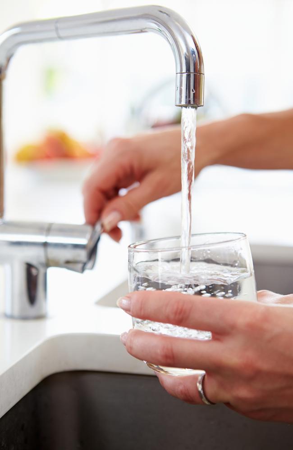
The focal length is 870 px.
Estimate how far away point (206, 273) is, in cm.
56.6
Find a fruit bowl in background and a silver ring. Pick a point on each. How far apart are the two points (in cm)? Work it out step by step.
Fruit bowl in background: pixel (57, 157), depth: about 269.3 cm
Silver ring: pixel (201, 390), depth: about 56.2 cm
Gap across the image: about 44.3 cm
Depth gap = 269.3 - 56.2 = 213.1 cm
Straight-line distance = sqrt(gap across the image^2 + depth gap^2) = sqrt(44.3^2 + 213.1^2) = 217.7 cm
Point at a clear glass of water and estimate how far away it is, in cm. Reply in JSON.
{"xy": [201, 277], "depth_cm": 56.2}
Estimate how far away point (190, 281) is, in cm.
56.0
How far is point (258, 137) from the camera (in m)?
0.975
